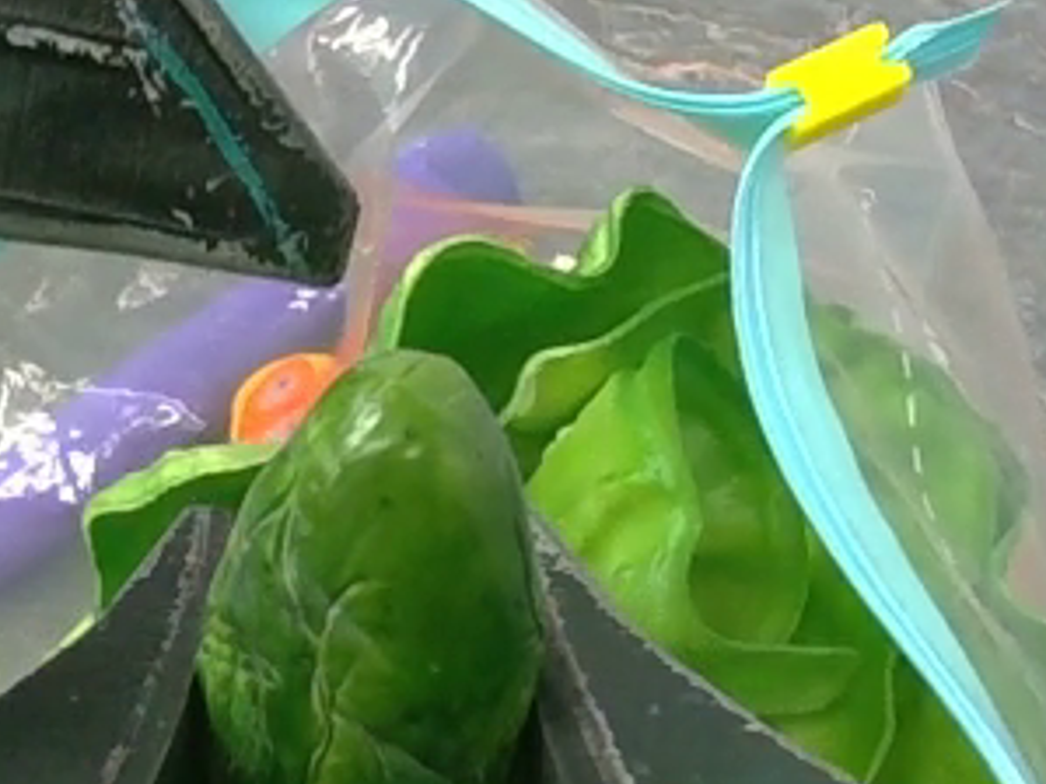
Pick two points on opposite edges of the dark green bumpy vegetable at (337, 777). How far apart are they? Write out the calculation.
Physical span ≈ 1.9 cm
Edges: (215, 777), (516, 777)
Span in pixels = 516 - 215 = 301 px
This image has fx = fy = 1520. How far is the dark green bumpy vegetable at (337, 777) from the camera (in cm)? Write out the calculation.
Depth = focal length · physical span / span in pixels = 1520 · 1.9 / 301 = 9.6 cm
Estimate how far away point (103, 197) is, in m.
0.18
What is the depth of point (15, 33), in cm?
17.4
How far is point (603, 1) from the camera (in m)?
0.62
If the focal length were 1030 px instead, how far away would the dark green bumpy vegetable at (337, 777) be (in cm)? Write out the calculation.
Depth = focal length · physical span / span in pixels = 1030 · 1.9 / 301 = 6.5 cm
